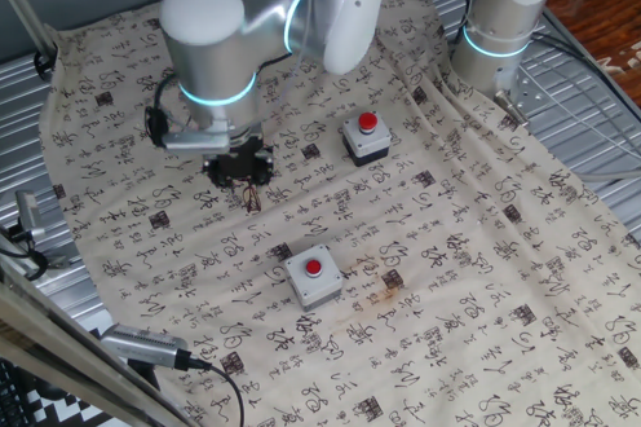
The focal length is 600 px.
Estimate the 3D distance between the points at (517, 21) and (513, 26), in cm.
1.2
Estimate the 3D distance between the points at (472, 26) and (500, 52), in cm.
6.9
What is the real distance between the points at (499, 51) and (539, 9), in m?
0.099
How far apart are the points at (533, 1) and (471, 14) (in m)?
0.120
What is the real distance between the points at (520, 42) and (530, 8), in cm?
8.3
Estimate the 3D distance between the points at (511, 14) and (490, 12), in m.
0.035
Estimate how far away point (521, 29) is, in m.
1.022
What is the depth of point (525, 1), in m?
0.964
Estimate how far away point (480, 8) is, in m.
1.020
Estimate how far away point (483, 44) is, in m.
1.067
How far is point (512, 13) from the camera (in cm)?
98.7
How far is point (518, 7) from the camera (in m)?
0.974
